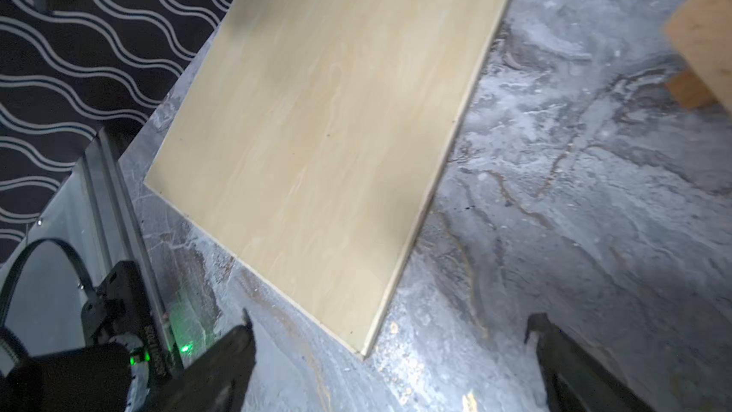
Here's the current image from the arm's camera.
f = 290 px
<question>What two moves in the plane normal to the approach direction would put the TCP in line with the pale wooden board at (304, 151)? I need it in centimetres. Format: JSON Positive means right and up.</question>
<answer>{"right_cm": -7.7, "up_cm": 0.3}</answer>
